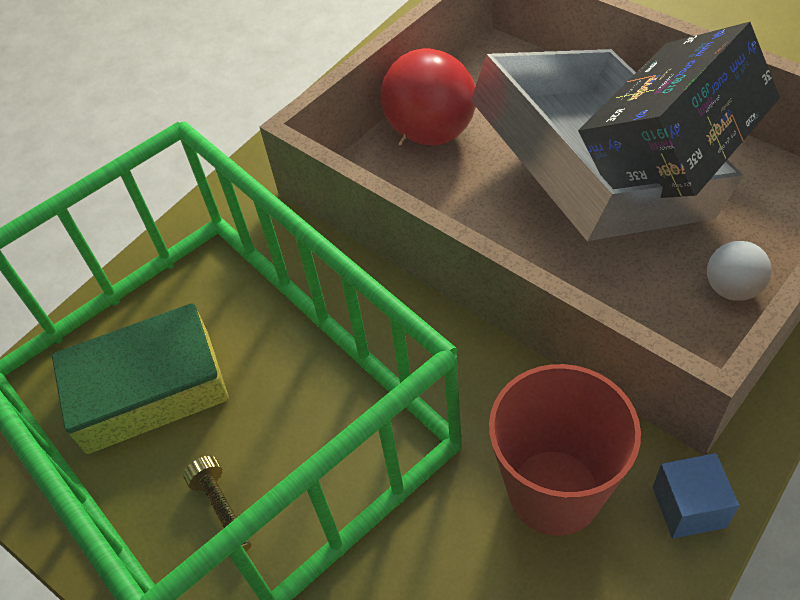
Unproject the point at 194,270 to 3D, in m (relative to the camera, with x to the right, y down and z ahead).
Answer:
(-0.166, -0.024, 0.676)

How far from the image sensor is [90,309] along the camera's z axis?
64.4 cm

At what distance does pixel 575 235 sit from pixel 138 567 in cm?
39.6

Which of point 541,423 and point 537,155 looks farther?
point 537,155

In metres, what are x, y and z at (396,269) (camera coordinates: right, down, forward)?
(-0.003, -0.024, 0.658)

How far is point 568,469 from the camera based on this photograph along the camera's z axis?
54.1 centimetres

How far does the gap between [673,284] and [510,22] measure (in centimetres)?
33.1

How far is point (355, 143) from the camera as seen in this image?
74.5 cm

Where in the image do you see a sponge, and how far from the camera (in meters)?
[137, 378], 0.572 meters

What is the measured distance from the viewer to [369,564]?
519 mm

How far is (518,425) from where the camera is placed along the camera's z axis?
516 mm

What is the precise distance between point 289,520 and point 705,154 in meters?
0.370

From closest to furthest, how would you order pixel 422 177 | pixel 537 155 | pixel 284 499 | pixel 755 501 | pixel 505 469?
pixel 284 499 < pixel 505 469 < pixel 755 501 < pixel 537 155 < pixel 422 177

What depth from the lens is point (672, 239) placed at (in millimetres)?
649

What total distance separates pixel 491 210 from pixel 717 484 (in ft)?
0.936

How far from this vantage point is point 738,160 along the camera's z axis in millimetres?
693

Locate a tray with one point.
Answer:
[558, 161]

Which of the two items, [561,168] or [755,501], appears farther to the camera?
[561,168]

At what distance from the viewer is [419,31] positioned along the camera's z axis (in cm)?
73.9
